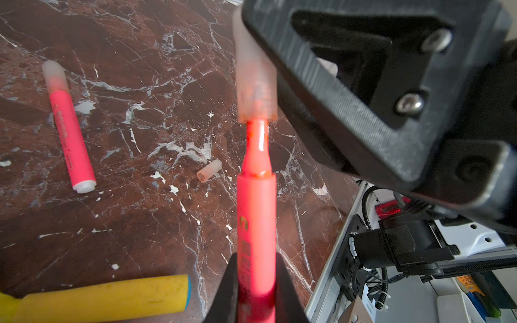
Operator: Please tell me how long the capped pinkish-red pen at [70, 126] is.
(1) 85 millimeters (2) 214 millimeters (3) 135 millimeters (4) 338 millimeters
Robot: (3) 135 millimeters
Operator: Estimate, in the real 3D scene, the distance from the pinkish-red marker pen at [256, 213] to the capped pinkish-red pen at [70, 126].
(1) 144 millimeters (2) 99 millimeters (3) 210 millimeters (4) 68 millimeters
Robot: (3) 210 millimeters
Operator: Depth reading at the loose cap?
(1) 241 millimeters (2) 453 millimeters (3) 128 millimeters
Robot: (1) 241 millimeters
Operator: Which object, the pinkish-red marker pen at [256, 213] or the capped pinkish-red pen at [70, 126], has more distance to the camera?
(1) the capped pinkish-red pen (2) the pinkish-red marker pen
Robot: (1) the capped pinkish-red pen
Operator: How far does the camera sit from the brown marble tabletop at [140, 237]?
(1) 174 millimeters (2) 455 millimeters (3) 735 millimeters (4) 281 millimeters
Robot: (1) 174 millimeters
